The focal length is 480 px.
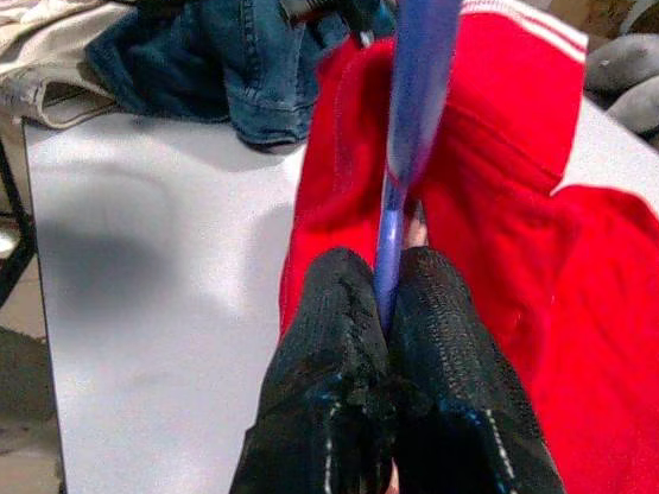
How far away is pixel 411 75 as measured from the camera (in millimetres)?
63

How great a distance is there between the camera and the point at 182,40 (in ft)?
1.326

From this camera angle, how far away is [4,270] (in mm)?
1120

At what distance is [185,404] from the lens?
0.255 m

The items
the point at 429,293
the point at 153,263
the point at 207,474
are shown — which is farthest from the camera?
the point at 153,263

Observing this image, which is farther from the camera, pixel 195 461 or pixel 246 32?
pixel 246 32

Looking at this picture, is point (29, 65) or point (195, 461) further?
point (29, 65)

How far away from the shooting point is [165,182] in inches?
14.58

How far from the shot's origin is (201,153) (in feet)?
1.322

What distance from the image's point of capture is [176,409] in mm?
252

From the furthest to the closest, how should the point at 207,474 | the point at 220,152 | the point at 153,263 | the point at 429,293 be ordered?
the point at 220,152
the point at 153,263
the point at 207,474
the point at 429,293

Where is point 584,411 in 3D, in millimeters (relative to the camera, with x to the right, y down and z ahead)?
(153, 99, 284)

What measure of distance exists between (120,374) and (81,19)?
307 mm

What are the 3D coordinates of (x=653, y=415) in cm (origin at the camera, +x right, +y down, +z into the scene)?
(20.6, 10.7, 29.9)

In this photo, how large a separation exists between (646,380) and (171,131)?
0.411m

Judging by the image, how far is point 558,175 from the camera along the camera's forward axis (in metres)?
0.148

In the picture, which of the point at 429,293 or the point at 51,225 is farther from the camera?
the point at 51,225

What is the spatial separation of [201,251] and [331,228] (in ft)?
0.688

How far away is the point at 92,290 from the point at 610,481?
312mm

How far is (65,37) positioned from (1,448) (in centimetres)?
34.1

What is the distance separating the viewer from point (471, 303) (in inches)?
2.85

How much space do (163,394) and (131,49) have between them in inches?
11.61

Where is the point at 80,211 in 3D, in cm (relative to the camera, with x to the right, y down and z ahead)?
(-17.1, -2.4, 33.1)
